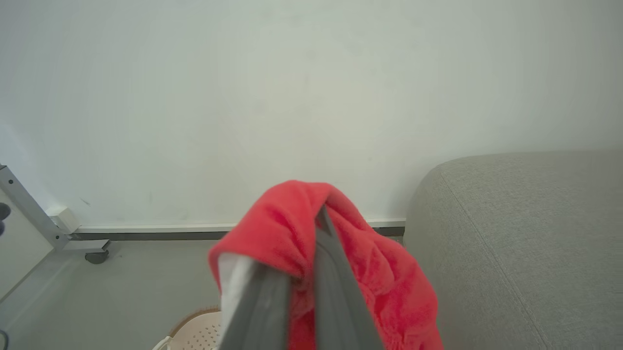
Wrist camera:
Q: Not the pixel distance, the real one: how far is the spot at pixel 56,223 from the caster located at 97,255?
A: The distance is about 18.5 cm.
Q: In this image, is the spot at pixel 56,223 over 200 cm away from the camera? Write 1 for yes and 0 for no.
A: 0
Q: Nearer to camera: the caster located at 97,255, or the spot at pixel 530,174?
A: The spot at pixel 530,174 sits closer.
